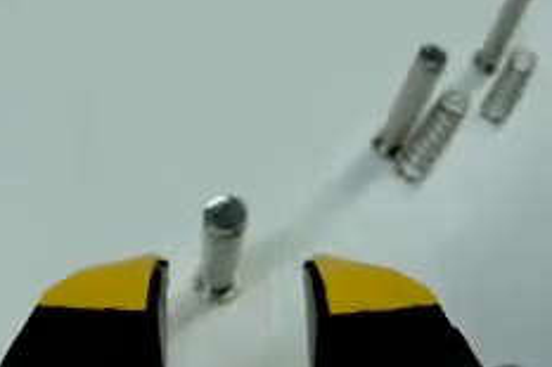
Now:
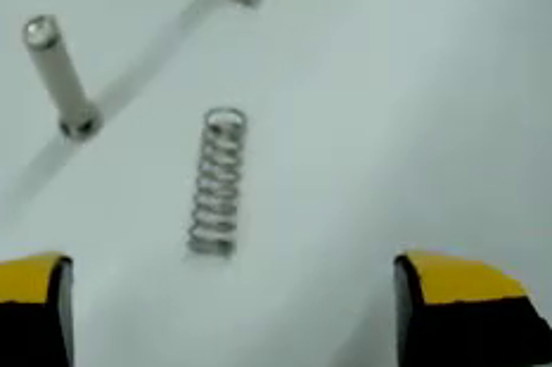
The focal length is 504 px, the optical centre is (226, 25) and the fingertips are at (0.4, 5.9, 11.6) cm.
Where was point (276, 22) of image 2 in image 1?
[436, 208]
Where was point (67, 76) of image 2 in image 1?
[233, 255]
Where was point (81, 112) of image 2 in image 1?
[224, 278]
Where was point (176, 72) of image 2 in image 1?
[328, 245]
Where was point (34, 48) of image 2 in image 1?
[215, 227]
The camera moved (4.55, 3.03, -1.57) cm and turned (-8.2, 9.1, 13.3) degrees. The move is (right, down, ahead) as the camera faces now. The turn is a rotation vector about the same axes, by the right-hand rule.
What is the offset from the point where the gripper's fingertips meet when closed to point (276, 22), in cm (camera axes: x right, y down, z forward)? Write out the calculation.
Same point in image 1: (436, 208)
Lens distortion: too large to triangulate
Depth by eye ≈ 22.2 cm
Right of the camera = (x − centre x) × depth ÷ focal length = (276 − 226) × 22.2 ÷ 504 = 2.2 cm
Down from the camera = (y − centre y) × depth ÷ focal length = (22 − 25) × 22.2 ÷ 504 = -0.1 cm
Offset = (right, down, depth) − fingertips = (2.2, -0.1, 22.2) − (0.4, 5.9, 11.6) = (1.8, -6.0, 10.6) cm
Between the fingers? no
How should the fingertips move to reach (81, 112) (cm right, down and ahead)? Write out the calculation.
Same point in image 1: (224, 278)
Lens distortion: too large to triangulate
Depth by eye ≈ 17.4 cm
Right of the camera ≈ -5.2 cm
Down from the camera ≈ 3.1 cm
Offset = (right, down, depth) − fingertips = (-5.2, 3.1, 17.4) − (0.4, 5.9, 11.6) = (-5.6, -2.8, 5.8) cm
Between the fingers? no
